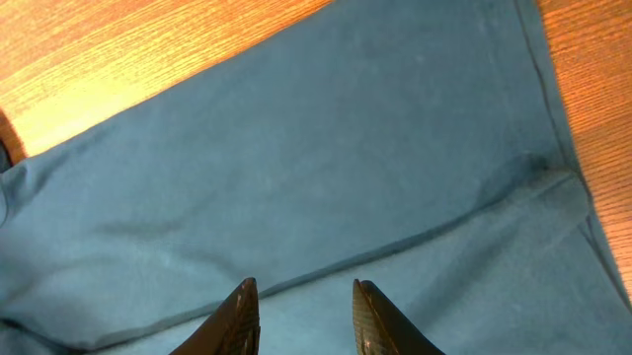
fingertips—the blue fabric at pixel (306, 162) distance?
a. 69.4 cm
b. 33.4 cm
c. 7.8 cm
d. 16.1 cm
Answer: d
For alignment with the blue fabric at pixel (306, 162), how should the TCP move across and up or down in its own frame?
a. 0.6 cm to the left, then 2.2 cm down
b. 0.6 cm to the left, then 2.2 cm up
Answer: a
